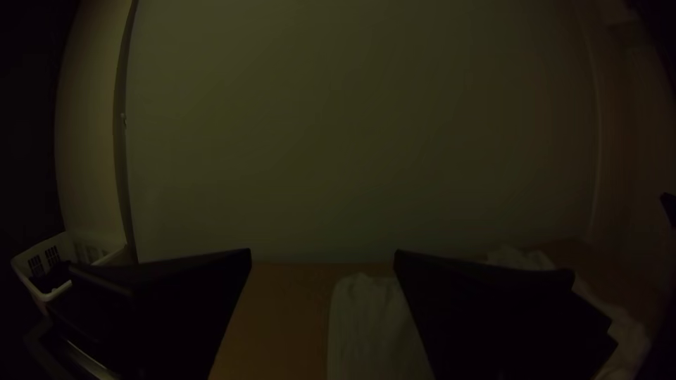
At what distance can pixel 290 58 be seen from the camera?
0.474 metres

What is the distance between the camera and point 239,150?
0.528m

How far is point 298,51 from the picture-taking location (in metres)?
0.470

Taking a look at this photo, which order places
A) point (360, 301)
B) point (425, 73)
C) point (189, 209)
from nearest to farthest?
point (360, 301)
point (425, 73)
point (189, 209)

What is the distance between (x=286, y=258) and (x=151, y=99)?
559 millimetres

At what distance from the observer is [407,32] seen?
45.5 centimetres

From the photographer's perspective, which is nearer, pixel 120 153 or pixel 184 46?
pixel 184 46

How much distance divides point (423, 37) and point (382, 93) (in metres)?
0.190

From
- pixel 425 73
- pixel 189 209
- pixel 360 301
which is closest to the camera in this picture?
pixel 360 301

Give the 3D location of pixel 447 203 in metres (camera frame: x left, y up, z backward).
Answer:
(-0.315, -0.026, -0.560)

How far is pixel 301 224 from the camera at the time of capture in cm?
57.1

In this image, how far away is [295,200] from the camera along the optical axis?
557 millimetres

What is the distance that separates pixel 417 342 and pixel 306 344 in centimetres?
16.1

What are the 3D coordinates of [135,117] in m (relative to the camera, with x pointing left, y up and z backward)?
(0.517, 0.210, -0.501)

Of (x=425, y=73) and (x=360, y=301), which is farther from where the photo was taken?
(x=425, y=73)

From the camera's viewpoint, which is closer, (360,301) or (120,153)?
(360,301)

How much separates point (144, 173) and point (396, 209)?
0.673 meters

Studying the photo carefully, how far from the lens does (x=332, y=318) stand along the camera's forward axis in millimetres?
359

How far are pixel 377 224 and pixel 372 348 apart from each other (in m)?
0.327

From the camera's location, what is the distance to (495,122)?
508 millimetres

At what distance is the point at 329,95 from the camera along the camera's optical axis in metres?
0.499

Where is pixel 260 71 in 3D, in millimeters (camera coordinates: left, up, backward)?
(137, 271, -482)

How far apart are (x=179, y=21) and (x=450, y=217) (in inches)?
34.69
